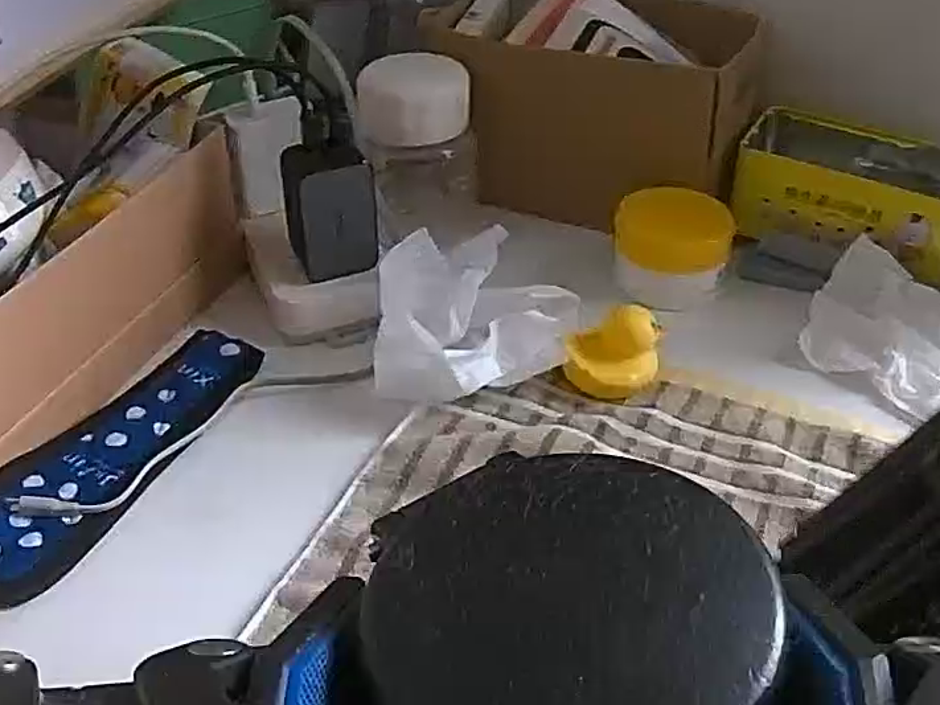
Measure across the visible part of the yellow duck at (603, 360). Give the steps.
Physical size ≈ 5.0 cm
Endpoints: (567, 381), (659, 330)
Size in pixels = √((659 − 567)² + (381 − 330)²) = 105 px
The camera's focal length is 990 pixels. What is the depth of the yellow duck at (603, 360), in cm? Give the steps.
Depth = focal length × physical size / size in pixels = 990 × 5.0 / 105 = 47.1 cm
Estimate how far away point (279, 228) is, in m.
0.541
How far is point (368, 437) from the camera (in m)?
0.460
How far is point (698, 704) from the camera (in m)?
0.101
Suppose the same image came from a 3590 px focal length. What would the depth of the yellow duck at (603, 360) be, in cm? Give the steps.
Depth = focal length × physical size / size in pixels = 3590 × 5.0 / 105 = 171.0 cm
